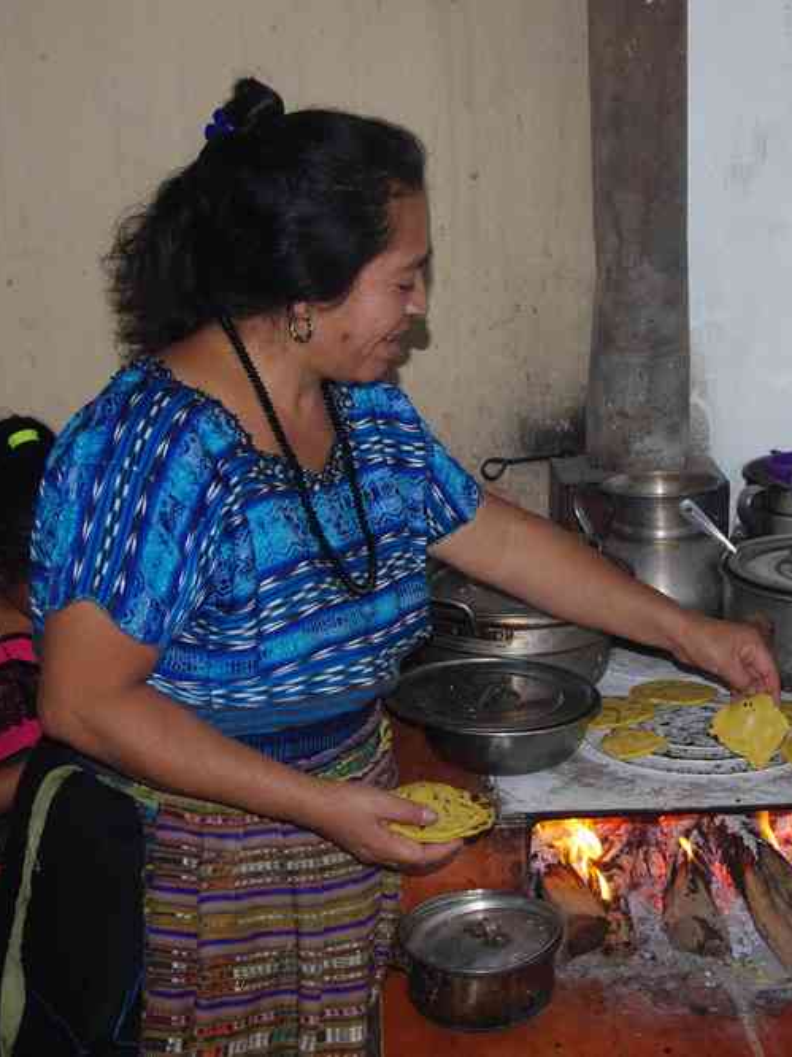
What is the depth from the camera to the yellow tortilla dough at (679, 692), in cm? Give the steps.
Edges: (628, 692), (719, 692)
Actual size across the line of sight ~ 22.3 cm
Apparent size = 719 - 628 = 91 px
Focal length ~ 1390 px
Distance from the camera = focal length * actual size / apparent size = 1390 * 22.3 / 91 = 340.6 cm
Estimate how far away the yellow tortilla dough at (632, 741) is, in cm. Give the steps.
Edges: (599, 744), (665, 744)
Actual size across the line of sight ~ 14.6 cm
Apparent size = 665 - 599 = 66 px
Distance from the camera = focal length * actual size / apparent size = 1390 * 14.6 / 66 = 307.5 cm
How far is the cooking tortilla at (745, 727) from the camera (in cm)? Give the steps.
Edges: (722, 706), (778, 754)
Actual size across the line of sight ~ 15.5 cm
Apparent size = sqrt((778 - 722)**2 + (754 - 706)**2) = 74 px
Distance from the camera = focal length * actual size / apparent size = 1390 * 15.5 / 74 = 291.1 cm
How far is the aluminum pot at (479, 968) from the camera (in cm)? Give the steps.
Edges: (396, 943), (563, 942)
Actual size across the line of sight ~ 32.4 cm
Apparent size = sqrt((563 - 396)**2 + (943 - 942)**2) = 167 px
Distance from the camera = focal length * actual size / apparent size = 1390 * 32.4 / 167 = 269.7 cm
